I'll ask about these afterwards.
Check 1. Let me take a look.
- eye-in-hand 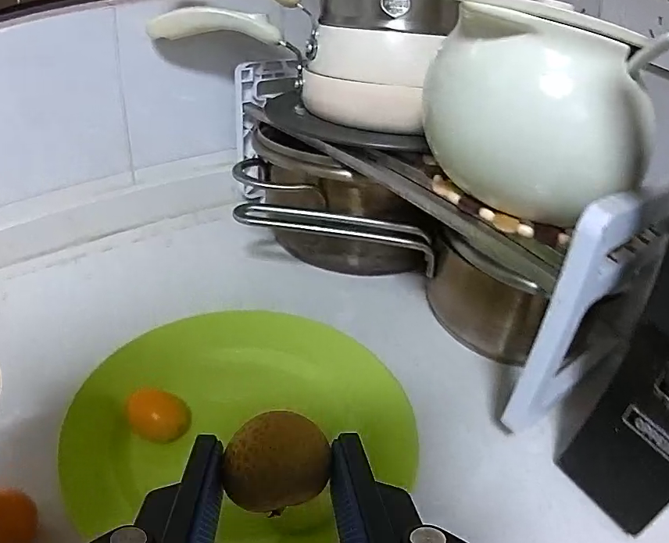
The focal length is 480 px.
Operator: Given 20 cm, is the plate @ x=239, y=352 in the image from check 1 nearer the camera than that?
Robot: no
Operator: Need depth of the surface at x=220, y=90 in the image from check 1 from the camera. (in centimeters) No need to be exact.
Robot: 49 cm
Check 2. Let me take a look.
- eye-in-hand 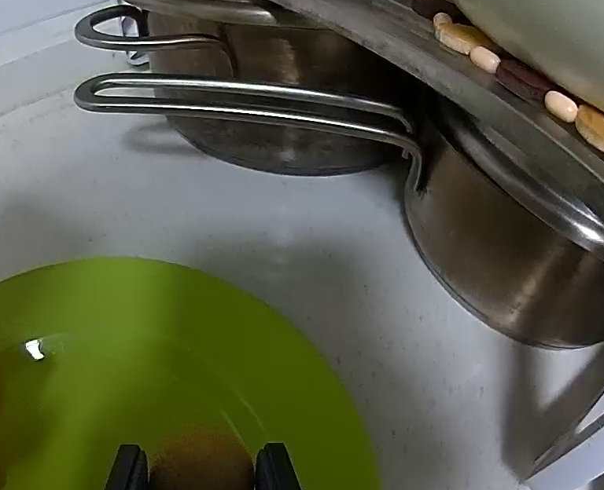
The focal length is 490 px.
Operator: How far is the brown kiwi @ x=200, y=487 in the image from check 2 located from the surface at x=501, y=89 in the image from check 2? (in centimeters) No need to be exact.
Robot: 13 cm
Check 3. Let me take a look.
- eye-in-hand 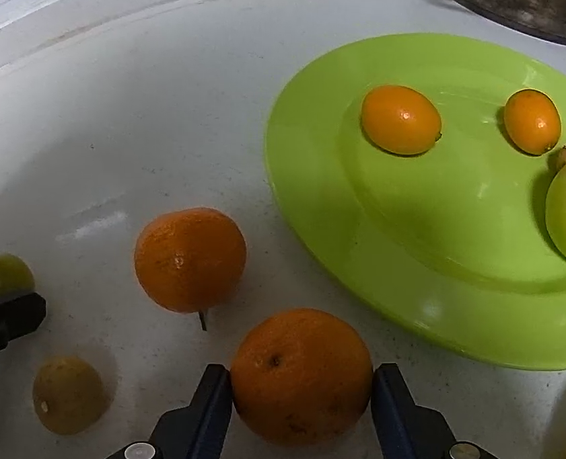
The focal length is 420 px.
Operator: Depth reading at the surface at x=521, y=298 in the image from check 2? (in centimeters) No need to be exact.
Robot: 21 cm
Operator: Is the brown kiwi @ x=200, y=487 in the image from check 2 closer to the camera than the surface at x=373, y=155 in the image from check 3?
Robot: yes
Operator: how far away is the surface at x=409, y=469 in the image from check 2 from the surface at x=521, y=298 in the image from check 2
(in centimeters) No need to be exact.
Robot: 9 cm
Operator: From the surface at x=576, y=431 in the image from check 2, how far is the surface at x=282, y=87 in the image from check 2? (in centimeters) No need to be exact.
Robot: 19 cm
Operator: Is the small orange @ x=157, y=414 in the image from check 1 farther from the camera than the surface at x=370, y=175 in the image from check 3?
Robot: yes
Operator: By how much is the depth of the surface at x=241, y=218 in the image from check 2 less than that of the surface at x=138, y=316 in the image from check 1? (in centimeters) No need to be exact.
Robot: 12 cm
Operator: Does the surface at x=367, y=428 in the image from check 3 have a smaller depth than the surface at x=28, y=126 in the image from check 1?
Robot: yes
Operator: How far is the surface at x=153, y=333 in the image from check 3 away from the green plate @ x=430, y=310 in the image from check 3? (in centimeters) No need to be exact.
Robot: 10 cm
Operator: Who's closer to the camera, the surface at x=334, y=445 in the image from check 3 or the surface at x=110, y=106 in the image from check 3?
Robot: the surface at x=334, y=445 in the image from check 3
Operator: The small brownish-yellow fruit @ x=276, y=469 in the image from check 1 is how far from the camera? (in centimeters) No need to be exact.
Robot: 10 cm
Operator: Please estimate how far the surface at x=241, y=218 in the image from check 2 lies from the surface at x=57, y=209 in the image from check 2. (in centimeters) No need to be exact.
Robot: 11 cm
